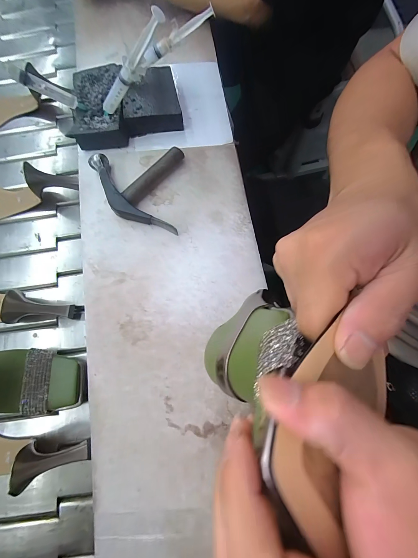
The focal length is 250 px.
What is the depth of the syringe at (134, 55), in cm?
31.8
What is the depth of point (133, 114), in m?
0.379
